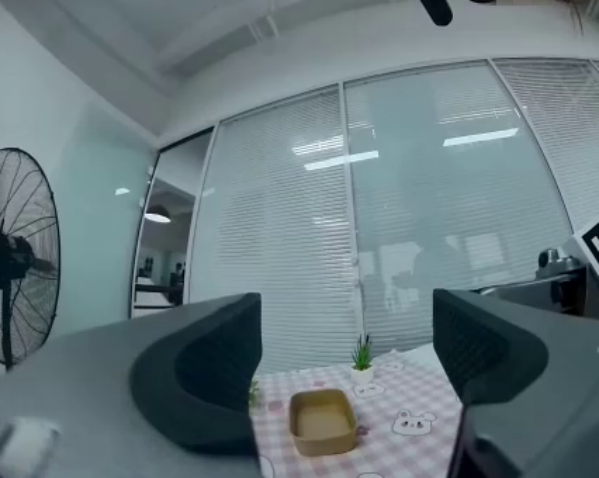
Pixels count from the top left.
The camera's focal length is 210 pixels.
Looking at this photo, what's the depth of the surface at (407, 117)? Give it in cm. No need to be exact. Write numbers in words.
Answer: Ninety-seven centimetres
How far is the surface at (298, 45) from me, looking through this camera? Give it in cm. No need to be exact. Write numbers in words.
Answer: One hundred fifty centimetres
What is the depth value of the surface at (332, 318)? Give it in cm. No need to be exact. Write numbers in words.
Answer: Ninety-nine centimetres
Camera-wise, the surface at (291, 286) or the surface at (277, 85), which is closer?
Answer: The surface at (291, 286)
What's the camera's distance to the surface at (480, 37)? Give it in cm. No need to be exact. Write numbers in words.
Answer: Seventy-six centimetres
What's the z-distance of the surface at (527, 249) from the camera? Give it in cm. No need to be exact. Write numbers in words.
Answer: Sixty-two centimetres
